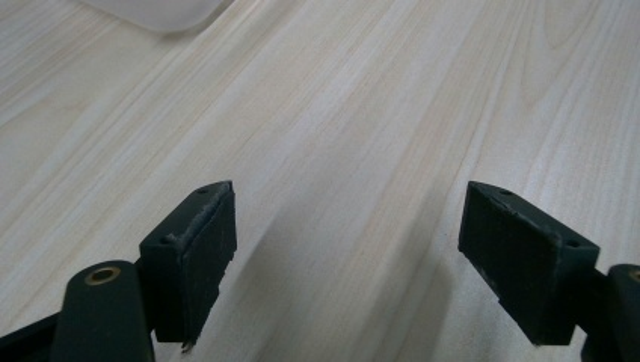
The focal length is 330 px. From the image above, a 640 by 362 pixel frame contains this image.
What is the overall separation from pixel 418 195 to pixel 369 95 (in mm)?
50

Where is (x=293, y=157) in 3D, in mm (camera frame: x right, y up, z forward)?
(-11, 10, 133)

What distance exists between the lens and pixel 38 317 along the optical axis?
110 mm

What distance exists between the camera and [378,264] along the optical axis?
0.377ft

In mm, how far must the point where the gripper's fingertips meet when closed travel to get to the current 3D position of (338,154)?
27

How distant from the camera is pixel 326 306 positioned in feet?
0.359

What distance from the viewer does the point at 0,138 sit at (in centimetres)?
13.9

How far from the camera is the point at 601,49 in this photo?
0.504 ft

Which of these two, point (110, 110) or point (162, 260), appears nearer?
point (162, 260)

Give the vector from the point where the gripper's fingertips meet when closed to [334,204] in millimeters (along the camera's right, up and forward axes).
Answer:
(-4, -1, 11)

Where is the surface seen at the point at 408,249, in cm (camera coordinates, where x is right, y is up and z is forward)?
(3.1, -2.4, 11.7)

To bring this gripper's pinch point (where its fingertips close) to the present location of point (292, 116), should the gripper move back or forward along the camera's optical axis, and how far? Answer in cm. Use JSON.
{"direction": "forward", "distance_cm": 2.8}

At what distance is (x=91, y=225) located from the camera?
0.403ft

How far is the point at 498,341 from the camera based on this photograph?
104mm

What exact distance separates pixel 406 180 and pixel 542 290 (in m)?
0.065

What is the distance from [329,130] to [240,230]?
54 millimetres

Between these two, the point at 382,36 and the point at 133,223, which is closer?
the point at 133,223

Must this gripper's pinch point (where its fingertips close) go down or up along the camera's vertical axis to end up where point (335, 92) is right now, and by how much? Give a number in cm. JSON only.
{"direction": "up", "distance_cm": 4.7}

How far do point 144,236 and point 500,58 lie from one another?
0.564 ft

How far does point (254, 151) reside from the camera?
0.134 metres

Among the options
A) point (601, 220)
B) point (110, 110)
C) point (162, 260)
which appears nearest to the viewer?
point (162, 260)

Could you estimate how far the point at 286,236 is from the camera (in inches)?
4.72

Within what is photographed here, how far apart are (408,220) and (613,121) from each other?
10.1cm

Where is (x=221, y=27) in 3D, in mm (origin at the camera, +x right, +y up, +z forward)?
(-50, 77, 164)

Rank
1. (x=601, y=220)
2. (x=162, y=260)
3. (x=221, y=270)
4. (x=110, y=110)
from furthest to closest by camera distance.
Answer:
(x=110, y=110) → (x=601, y=220) → (x=221, y=270) → (x=162, y=260)

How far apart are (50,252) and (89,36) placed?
0.110 meters
